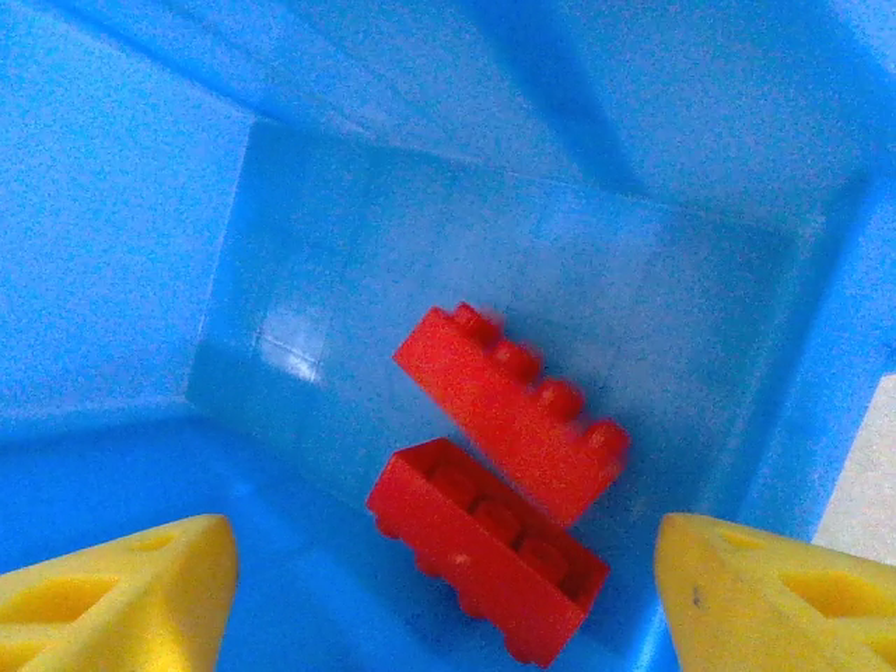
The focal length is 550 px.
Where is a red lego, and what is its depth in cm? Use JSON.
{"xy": [521, 574], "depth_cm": 13.4}
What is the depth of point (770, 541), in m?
0.078
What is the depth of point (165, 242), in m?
0.212
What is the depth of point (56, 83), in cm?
16.5
